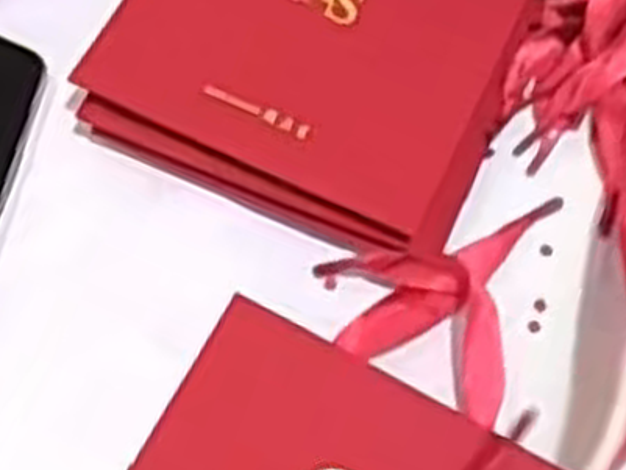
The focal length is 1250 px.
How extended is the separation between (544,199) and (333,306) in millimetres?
95

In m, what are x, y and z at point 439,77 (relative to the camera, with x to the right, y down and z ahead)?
(0.048, -0.060, 0.475)

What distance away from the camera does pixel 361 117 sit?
0.467m

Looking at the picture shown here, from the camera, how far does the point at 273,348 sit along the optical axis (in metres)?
0.440

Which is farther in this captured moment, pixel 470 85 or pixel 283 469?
pixel 470 85

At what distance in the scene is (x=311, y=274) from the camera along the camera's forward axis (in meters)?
0.463

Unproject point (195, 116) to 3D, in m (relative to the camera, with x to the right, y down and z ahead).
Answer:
(-0.043, -0.044, 0.464)

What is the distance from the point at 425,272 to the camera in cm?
45.2

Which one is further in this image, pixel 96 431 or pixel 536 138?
pixel 536 138

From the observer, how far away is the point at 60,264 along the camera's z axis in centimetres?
46.3

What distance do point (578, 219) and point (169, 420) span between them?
174mm

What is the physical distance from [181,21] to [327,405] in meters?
0.155

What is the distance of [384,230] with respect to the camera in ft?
1.496

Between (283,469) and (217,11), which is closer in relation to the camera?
(283,469)

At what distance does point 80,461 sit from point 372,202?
0.138 m

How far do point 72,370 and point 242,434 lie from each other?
0.066 metres

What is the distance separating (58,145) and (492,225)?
0.550 feet

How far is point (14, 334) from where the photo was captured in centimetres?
45.1

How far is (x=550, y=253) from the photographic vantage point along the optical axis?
472 millimetres

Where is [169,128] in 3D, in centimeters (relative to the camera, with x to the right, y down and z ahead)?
(-5.3, -4.0, 46.5)

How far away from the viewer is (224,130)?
1.525 feet
